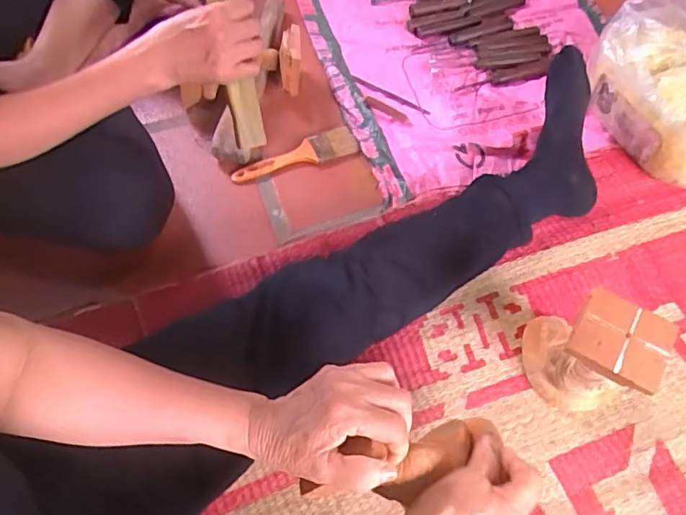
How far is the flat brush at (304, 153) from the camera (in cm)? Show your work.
Opposite edges: (231, 174), (357, 141)
Actual size across the view ≈ 18.3 cm
Size in pixels = √((357 − 231)² + (174 − 141)²) = 130 px
Focal length ≈ 540 px
Depth = focal length × actual size ÷ size in pixels = 540 × 18.3 ÷ 130 = 76.0 cm
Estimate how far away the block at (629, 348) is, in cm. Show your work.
Opposite edges: (577, 318), (666, 363)
Actual size across the view ≈ 8.9 cm
Size in pixels = √((666 − 577)² + (363 − 318)²) = 100 px
Depth = focal length × actual size ÷ size in pixels = 540 × 8.9 ÷ 100 = 48.1 cm
